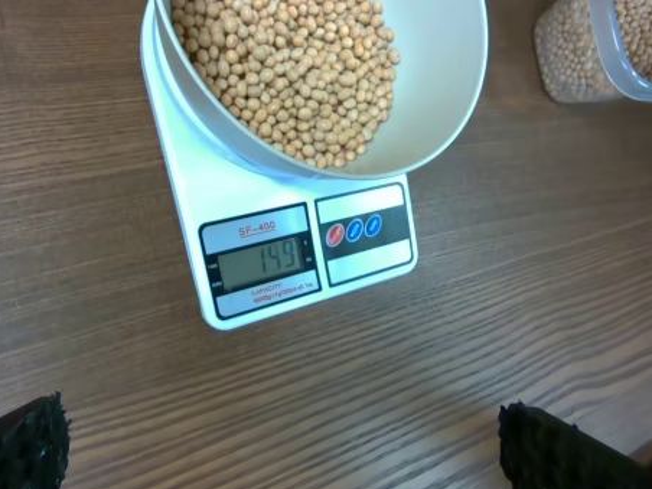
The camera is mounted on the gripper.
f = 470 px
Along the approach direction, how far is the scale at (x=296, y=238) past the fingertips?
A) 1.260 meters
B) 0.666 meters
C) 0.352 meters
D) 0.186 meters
D
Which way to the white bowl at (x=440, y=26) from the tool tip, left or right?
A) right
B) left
A
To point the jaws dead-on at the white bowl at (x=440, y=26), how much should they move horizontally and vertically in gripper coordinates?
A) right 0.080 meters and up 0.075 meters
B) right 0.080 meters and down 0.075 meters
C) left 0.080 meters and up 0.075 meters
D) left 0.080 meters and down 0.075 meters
A
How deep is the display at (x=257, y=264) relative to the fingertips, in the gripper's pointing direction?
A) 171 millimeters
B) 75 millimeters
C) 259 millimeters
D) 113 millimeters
A
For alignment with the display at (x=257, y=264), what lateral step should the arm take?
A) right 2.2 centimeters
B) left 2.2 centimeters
B
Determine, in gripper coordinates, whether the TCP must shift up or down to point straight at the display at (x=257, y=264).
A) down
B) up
A
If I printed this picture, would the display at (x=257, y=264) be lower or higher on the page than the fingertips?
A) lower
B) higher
B
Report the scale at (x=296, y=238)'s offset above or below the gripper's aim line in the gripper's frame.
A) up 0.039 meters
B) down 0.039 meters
B
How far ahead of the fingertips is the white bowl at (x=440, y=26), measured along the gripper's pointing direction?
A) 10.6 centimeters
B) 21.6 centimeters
B
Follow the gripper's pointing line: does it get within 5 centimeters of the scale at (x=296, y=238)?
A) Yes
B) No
A
